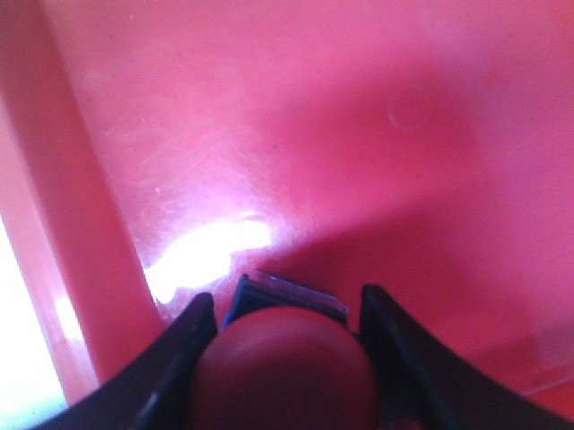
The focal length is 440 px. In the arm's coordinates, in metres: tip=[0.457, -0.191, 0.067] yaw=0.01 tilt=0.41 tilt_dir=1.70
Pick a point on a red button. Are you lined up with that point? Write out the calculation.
Red button: pixel (285, 366)
Spot straight below the gripper: (295, 325)
Gap right in the picture ≈ -0.001 m
Gap up in the picture ≈ 0.000 m
Picture right, in the arm's axes = (cos(yaw), sin(yaw)) = (cos(0.01), sin(0.01)) = (1.000, 0.010)
Picture up, in the arm's axes = (-sin(yaw), cos(yaw)) = (-0.010, 1.000)
Move = gap right · picture right + gap up · picture up = -0.001 · (1.000, 0.010) + 0.000 · (-0.010, 1.000) = (-0.001, 0.000) m
Goal = tip + move = (0.457, -0.191) + (-0.001, 0.000) = (0.456, -0.191) m
Distance to move = √((-0.001)² + 0.000²) = 0.001 m
Lined up (within 0.02 m)? 0.001 < 0.02, so yes
